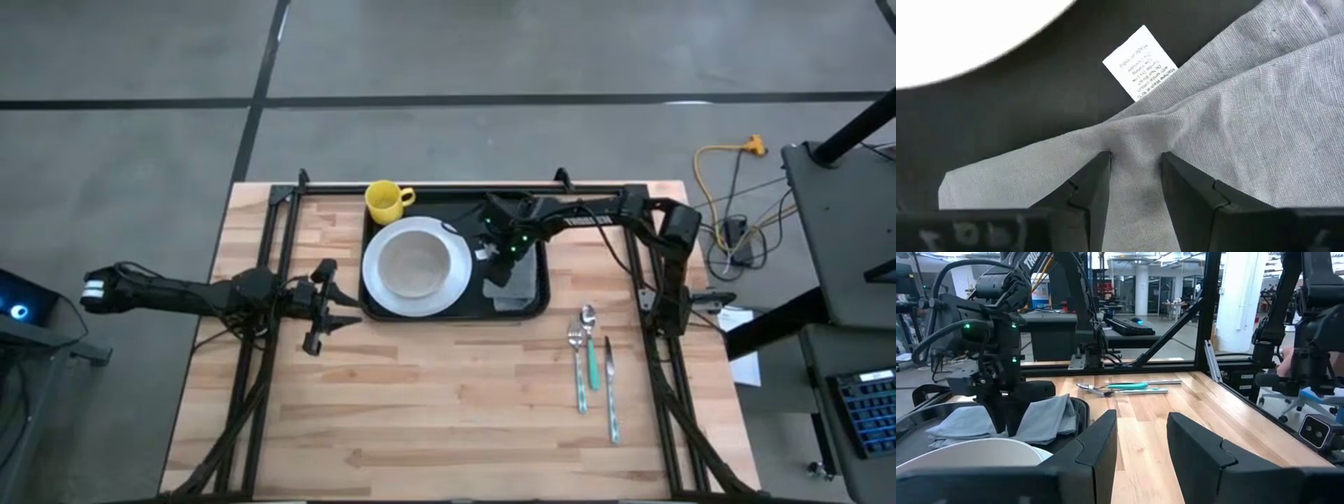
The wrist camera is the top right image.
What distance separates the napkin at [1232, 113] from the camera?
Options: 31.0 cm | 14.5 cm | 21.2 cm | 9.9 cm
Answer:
9.9 cm
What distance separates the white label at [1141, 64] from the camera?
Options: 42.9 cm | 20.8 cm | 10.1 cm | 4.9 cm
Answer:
10.1 cm
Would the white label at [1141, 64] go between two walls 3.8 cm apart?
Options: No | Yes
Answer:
Yes
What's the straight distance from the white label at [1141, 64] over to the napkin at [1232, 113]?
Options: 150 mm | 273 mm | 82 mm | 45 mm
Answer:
45 mm
